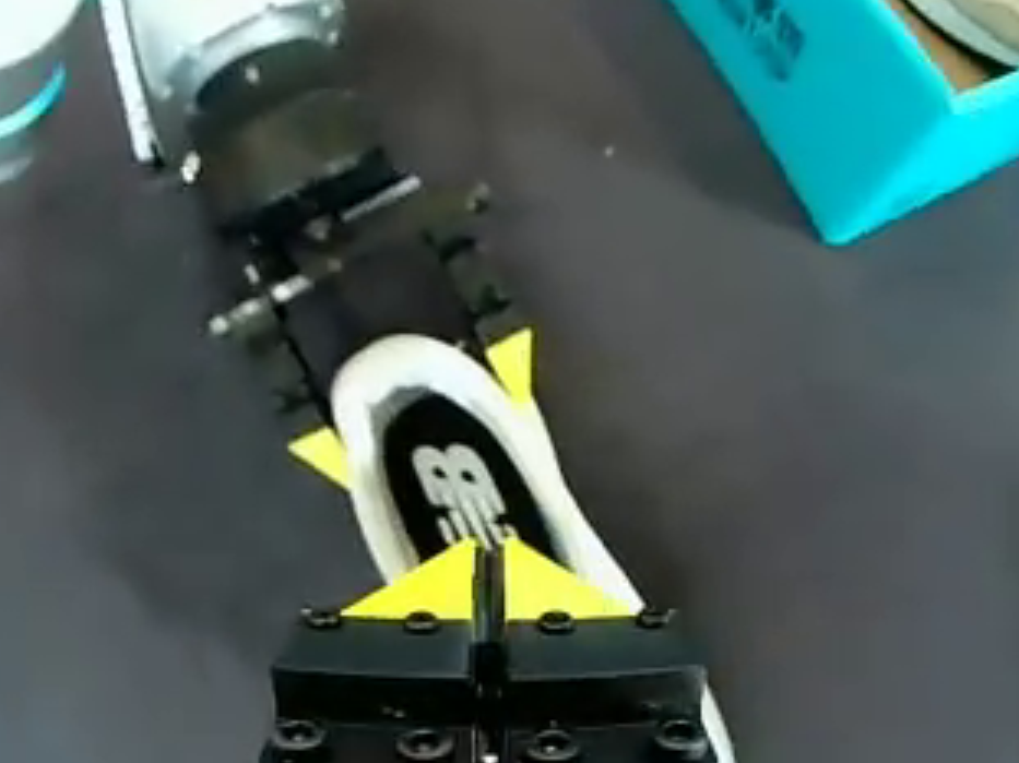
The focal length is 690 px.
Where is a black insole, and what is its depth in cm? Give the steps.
Pixel: (457, 486)
Edge pixels: (405, 520), (514, 466)
Size in the image = √((514 − 405)² + (520 − 466)²) = 122 px
Actual size ≈ 4.7 cm
Distance from the camera = focal length × actual size ÷ size in the image = 690 × 4.7 ÷ 122 = 26.6 cm
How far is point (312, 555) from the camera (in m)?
0.319
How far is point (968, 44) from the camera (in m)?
0.370
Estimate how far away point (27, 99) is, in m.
0.266
